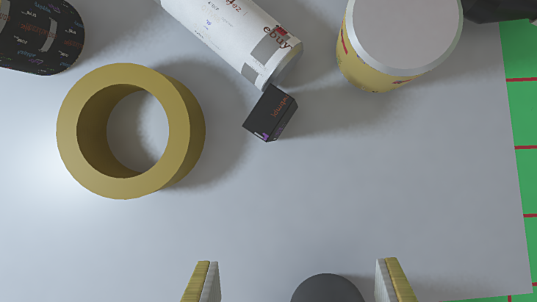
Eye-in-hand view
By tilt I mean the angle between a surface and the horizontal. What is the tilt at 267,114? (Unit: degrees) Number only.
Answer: 0
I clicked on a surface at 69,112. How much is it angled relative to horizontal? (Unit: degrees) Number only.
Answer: 0
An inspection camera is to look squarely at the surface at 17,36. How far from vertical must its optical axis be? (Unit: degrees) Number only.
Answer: 90
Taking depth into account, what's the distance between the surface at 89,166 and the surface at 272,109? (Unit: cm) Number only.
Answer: 16.0
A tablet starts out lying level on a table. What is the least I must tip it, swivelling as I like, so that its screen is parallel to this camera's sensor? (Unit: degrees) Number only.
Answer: 6
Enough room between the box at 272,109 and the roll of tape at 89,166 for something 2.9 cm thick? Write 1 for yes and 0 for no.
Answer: 1
